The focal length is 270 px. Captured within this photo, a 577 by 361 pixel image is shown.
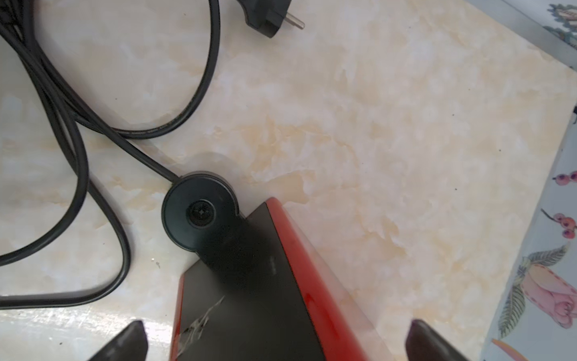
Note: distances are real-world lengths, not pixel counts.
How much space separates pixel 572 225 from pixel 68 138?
1.827 feet

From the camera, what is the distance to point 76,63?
190mm

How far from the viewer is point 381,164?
0.27 meters

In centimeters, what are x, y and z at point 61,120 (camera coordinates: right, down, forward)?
(-16.6, -4.1, 18.9)

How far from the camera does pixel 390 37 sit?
0.836 feet

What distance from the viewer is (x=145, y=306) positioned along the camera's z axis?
0.724ft

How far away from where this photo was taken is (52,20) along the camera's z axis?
7.24 inches

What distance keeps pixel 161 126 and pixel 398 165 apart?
220mm

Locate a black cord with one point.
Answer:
(75,136)

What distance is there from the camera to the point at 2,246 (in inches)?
7.44

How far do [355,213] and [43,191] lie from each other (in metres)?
0.26

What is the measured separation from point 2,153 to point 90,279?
0.11 meters

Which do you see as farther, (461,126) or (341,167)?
(461,126)

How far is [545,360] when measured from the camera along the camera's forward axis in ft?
1.12

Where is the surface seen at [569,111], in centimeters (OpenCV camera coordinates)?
(32.2, -7.3, 32.6)

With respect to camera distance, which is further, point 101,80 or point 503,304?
point 503,304

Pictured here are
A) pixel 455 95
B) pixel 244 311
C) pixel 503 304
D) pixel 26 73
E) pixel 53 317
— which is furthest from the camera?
pixel 503 304

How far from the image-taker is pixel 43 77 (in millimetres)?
174
